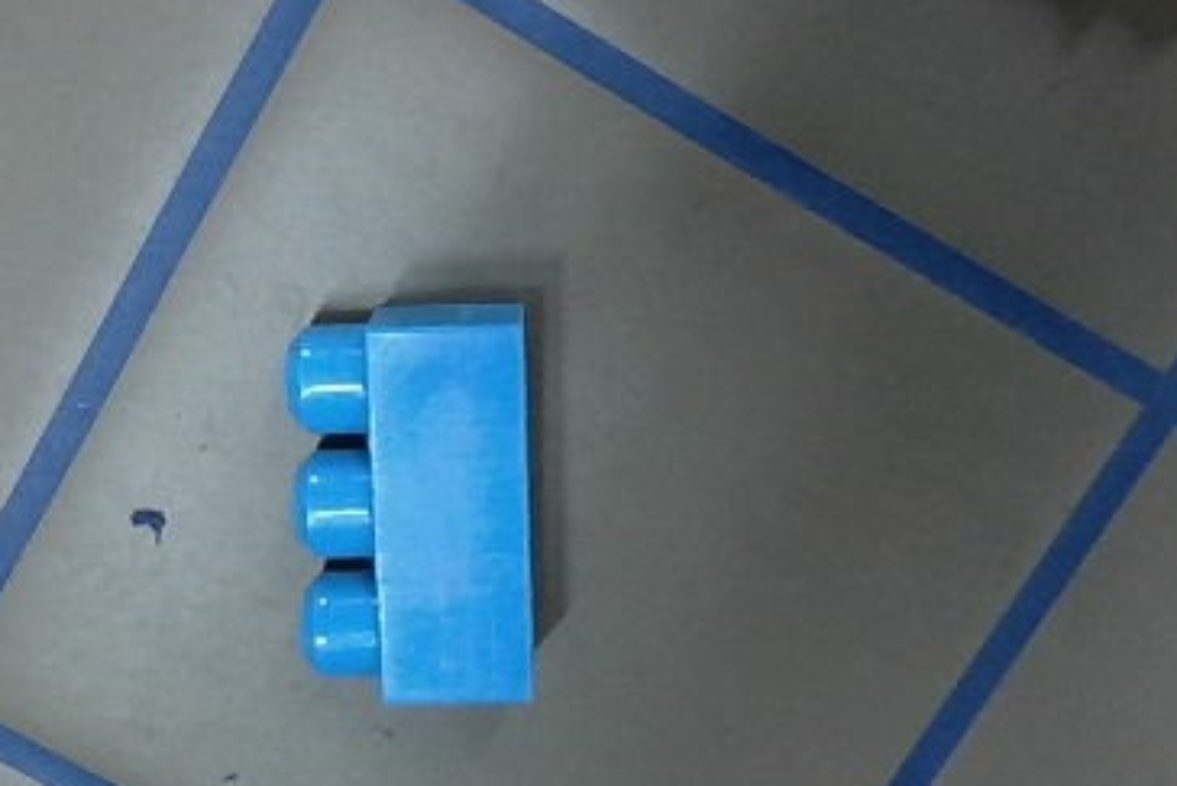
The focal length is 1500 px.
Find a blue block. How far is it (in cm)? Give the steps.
Location: (418, 496)
Edge pixels: (405, 309), (417, 701)
Span in pixels = √((417 − 405)² + (701 − 309)²) = 392 px
Actual span ≈ 9.6 cm
Depth = focal length × actual span / span in pixels = 1500 × 9.6 / 392 = 36.7 cm
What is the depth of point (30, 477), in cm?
38.6
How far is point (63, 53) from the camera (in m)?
0.366
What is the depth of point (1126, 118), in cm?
37.1
